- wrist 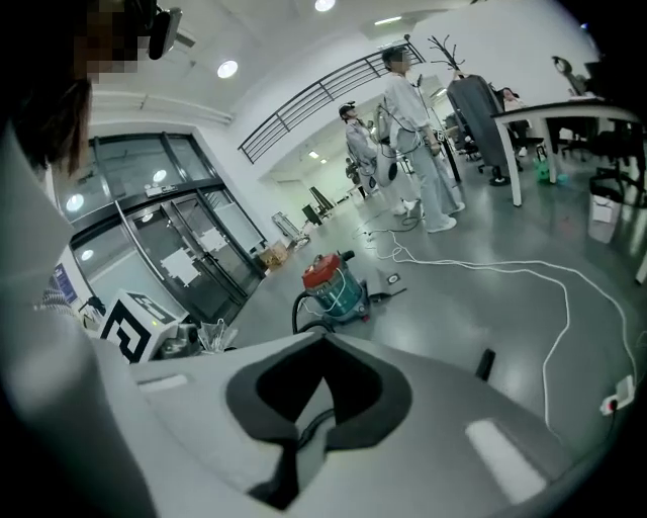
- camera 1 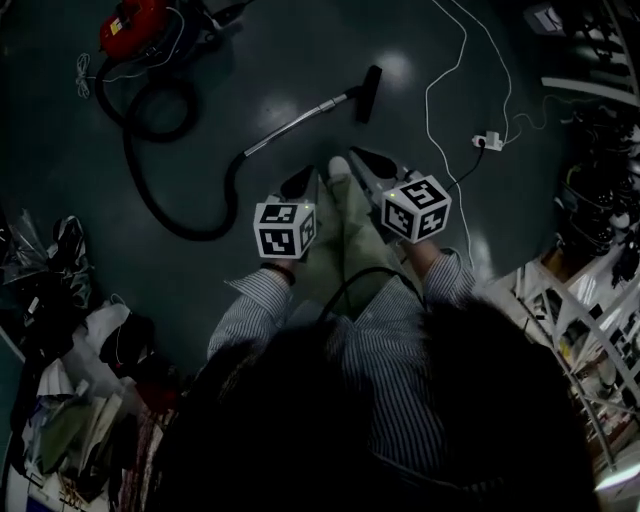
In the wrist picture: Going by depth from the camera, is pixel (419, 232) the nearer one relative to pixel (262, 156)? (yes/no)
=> Yes.
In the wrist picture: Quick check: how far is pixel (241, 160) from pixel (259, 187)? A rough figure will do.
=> 108 cm.
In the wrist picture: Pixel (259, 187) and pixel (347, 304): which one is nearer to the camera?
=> Pixel (347, 304).
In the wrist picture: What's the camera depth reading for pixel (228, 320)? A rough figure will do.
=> 226 cm.
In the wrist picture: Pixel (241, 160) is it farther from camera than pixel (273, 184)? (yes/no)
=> No.
